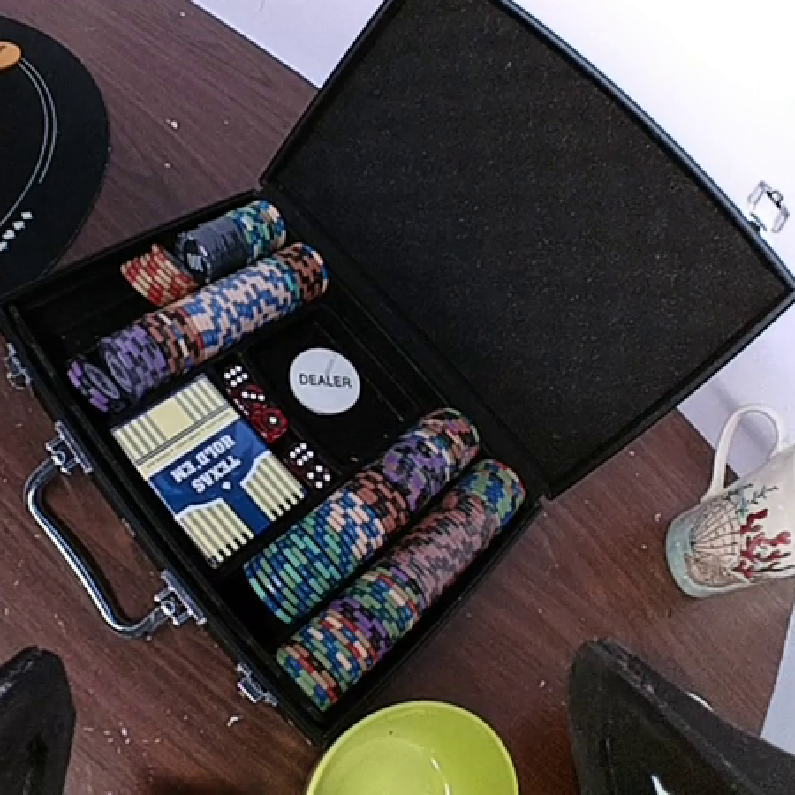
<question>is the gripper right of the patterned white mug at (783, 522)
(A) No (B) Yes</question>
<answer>(A)</answer>
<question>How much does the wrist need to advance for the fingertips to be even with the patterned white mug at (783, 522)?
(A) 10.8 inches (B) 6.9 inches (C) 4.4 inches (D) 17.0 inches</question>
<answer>(B)</answer>
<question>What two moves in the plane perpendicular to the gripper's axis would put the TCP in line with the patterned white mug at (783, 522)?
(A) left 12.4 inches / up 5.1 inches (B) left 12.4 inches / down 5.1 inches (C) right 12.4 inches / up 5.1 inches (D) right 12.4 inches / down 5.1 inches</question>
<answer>(D)</answer>
